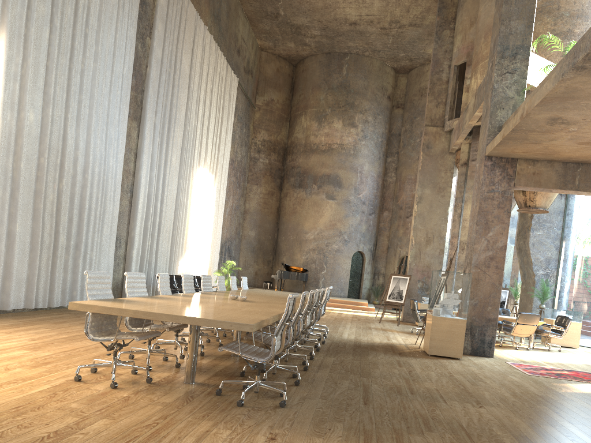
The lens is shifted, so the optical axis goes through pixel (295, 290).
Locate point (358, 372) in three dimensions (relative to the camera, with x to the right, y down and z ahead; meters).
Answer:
(0.83, 1.09, 6.70)

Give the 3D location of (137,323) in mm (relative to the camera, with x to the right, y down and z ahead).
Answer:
(-1771, 373, 5692)

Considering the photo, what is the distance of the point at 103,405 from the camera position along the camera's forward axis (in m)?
4.03

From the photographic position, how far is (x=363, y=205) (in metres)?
23.9

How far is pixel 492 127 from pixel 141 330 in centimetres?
775

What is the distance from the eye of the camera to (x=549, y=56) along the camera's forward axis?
12.2 meters

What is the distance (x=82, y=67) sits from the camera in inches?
385

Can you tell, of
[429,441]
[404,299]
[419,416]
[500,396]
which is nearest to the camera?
[429,441]

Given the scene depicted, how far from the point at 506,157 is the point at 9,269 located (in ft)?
29.9

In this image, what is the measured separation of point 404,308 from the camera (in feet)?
55.2

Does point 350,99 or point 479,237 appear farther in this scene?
point 350,99

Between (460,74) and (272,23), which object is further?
(272,23)

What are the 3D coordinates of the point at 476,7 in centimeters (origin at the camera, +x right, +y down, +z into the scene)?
(558, -871, 1564)

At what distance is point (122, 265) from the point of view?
12.6 metres

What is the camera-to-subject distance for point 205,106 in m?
16.7

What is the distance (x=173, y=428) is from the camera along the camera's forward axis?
3642 mm

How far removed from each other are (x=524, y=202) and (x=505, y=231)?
16.3 feet

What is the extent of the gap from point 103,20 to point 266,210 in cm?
1491

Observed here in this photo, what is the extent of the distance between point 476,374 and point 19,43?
28.7 feet

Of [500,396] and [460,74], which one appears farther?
[460,74]

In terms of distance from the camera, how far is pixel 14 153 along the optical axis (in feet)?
27.1

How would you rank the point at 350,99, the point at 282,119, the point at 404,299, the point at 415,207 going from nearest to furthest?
the point at 404,299
the point at 415,207
the point at 350,99
the point at 282,119

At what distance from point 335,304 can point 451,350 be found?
1215 centimetres
